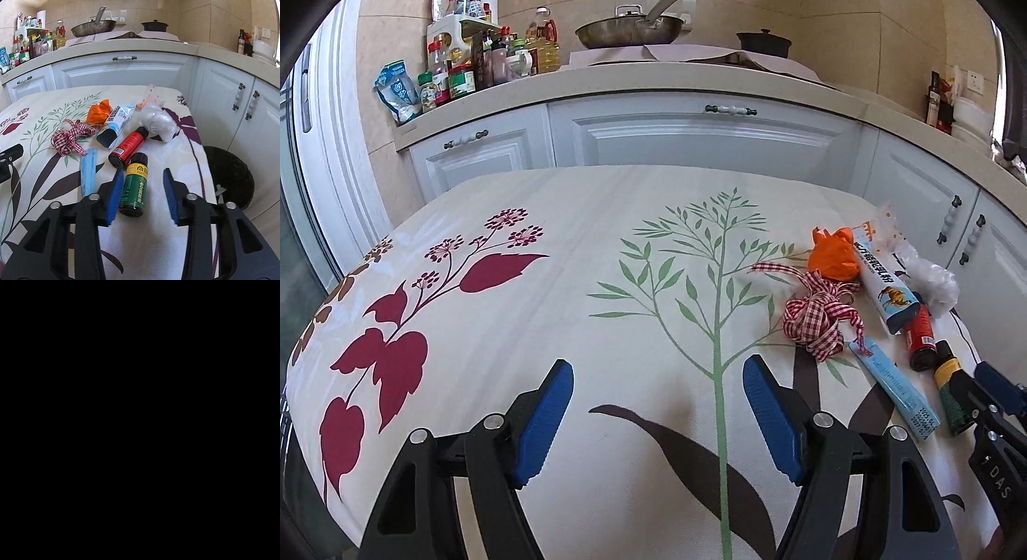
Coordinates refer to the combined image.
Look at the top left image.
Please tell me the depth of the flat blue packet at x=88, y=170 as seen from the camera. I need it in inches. Approximately 5.4 in.
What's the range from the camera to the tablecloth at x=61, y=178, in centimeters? It's about 14.0 cm away.
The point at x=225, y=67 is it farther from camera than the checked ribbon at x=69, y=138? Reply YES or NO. YES
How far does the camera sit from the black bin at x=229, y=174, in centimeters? Depth: 41.8 cm.
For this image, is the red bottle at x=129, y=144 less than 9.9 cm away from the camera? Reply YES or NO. NO
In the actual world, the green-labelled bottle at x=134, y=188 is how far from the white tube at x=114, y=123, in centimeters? Roughly 9.3 cm in a straight line.
